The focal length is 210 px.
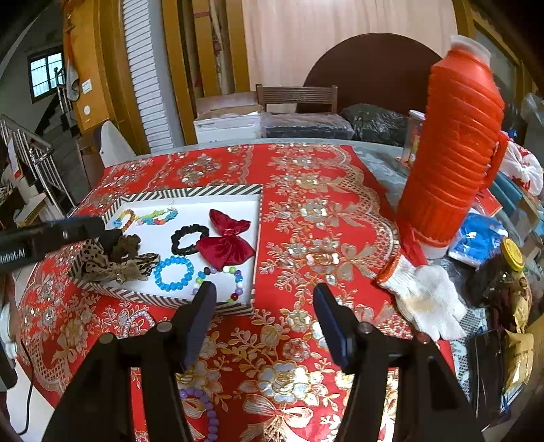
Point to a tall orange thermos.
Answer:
(456, 153)

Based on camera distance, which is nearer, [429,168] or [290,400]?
[290,400]

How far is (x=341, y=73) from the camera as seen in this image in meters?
0.821

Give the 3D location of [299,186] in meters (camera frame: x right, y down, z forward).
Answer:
(0.076, -0.095, 0.421)

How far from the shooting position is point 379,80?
0.776 metres

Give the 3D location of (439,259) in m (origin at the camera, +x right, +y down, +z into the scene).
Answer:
(0.305, 0.046, 0.260)

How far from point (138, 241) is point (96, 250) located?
7.9cm

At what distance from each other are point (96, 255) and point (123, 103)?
47.01 inches

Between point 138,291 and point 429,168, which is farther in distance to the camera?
point 138,291

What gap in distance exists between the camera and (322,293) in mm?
102

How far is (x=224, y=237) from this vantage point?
0.957 ft

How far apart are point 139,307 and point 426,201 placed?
0.436 m

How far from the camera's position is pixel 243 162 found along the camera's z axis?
52.2 centimetres

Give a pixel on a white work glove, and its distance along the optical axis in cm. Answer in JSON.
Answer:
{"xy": [425, 299], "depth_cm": 19.5}

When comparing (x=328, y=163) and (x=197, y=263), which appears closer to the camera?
(x=197, y=263)

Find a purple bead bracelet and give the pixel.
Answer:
(204, 408)

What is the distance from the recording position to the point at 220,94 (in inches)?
37.98

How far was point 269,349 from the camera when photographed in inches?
7.91

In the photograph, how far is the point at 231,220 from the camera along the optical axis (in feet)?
1.067

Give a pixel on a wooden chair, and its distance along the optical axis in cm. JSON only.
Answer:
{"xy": [298, 97], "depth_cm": 83.0}

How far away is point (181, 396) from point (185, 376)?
0.025m
